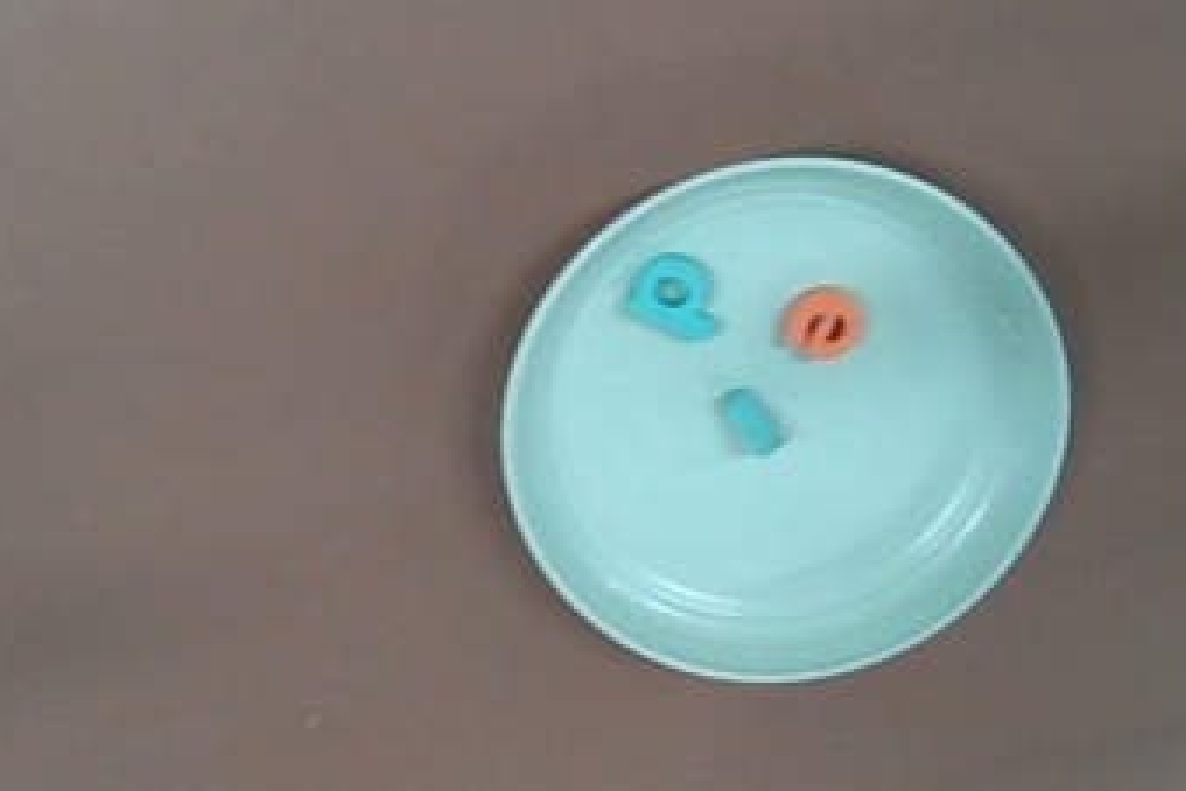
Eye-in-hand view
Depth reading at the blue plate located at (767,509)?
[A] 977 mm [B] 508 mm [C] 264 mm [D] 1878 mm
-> B
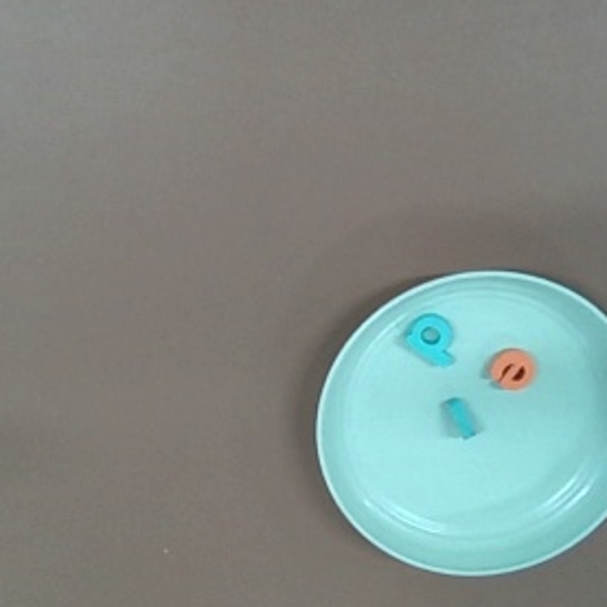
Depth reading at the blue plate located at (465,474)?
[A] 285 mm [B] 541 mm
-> B
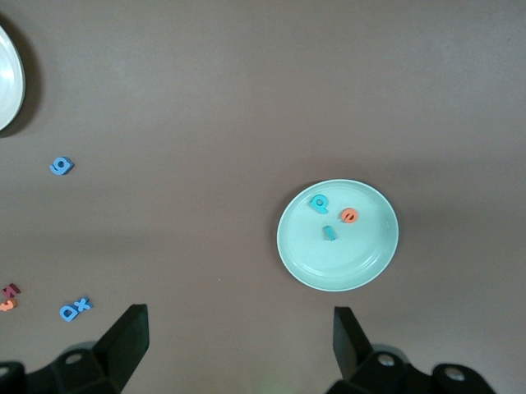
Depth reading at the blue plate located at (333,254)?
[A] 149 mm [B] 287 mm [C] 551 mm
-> C
